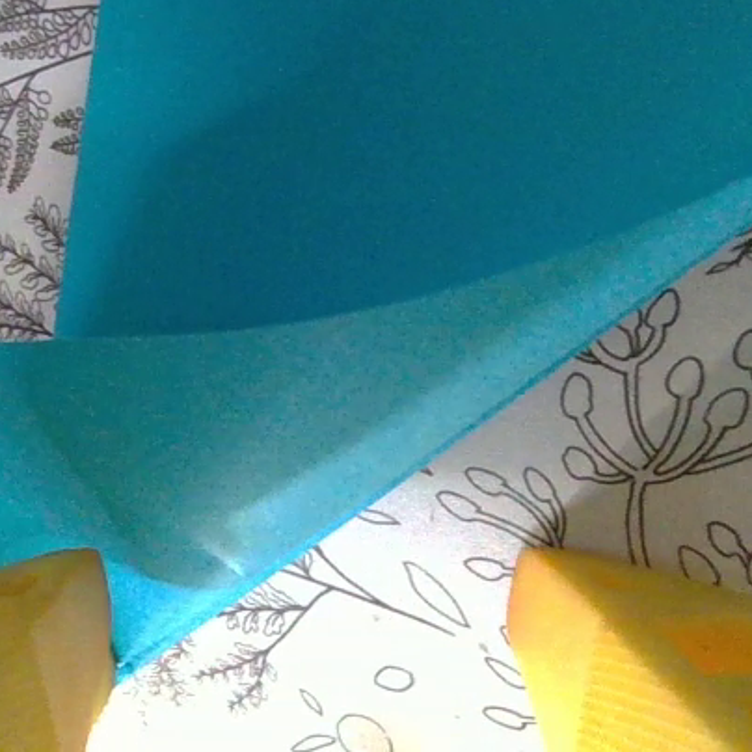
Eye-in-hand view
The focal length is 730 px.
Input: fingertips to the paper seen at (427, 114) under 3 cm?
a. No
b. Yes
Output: a
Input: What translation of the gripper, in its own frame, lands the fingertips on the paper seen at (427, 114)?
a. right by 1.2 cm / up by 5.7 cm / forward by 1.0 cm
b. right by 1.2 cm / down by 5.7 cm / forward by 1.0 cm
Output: a
